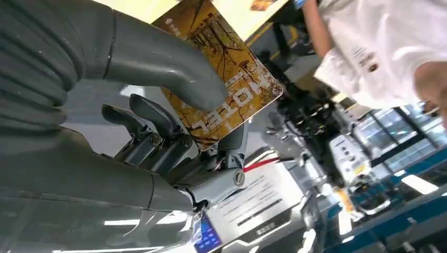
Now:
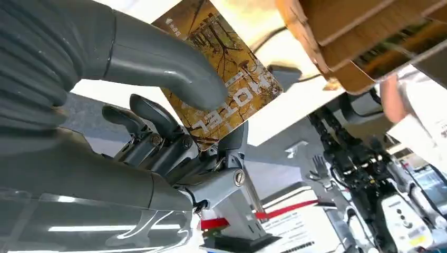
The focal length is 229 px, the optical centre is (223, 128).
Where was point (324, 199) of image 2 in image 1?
[284, 155]
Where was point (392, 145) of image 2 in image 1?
[336, 94]
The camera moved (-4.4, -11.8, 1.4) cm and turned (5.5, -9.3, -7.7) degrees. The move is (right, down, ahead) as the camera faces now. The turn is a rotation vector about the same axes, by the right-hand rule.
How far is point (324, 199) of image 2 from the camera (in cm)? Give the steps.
In image 1: (284, 155)
Lens distortion: small
Corrected for the turn = (284, 155) rotated by (-5.5, 9.3, 7.7) degrees = (321, 191)
Parallax in y = 191 − 199 = -8 px, too small to triangulate
Depth ≈ 326.2 cm
